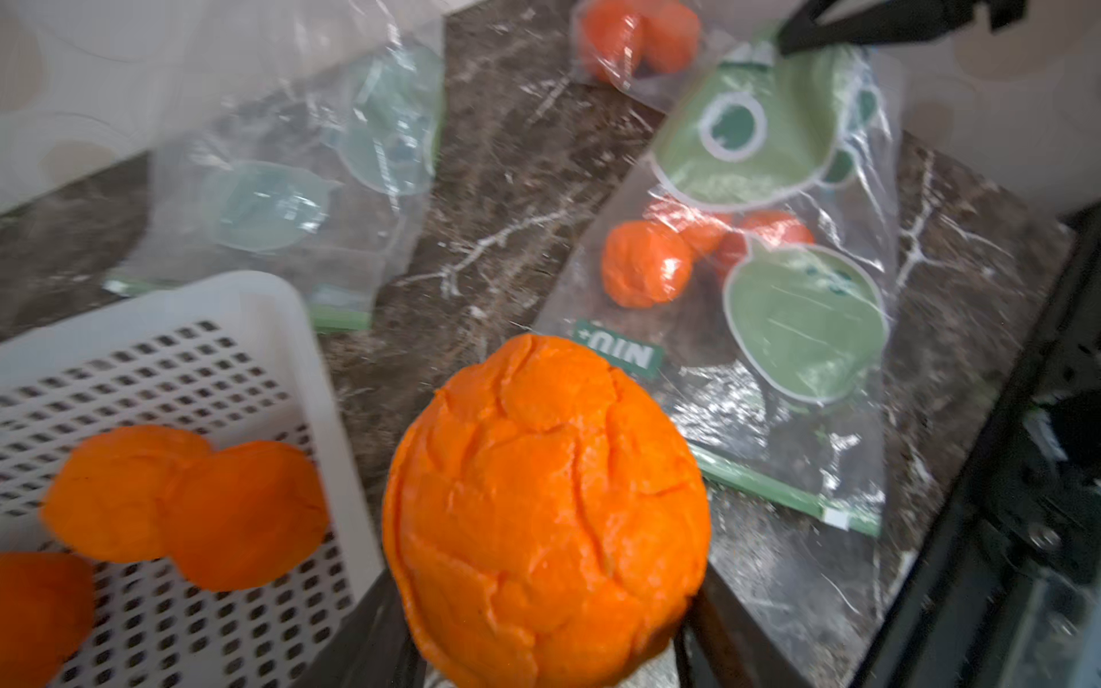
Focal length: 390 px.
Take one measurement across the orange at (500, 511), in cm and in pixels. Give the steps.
Physical size: about 6.7 cm
Edges: (382, 511), (709, 511)
Apparent size = 709 - 382 = 327 px
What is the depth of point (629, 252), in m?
0.296
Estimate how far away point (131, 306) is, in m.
0.197
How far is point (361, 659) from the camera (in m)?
0.067
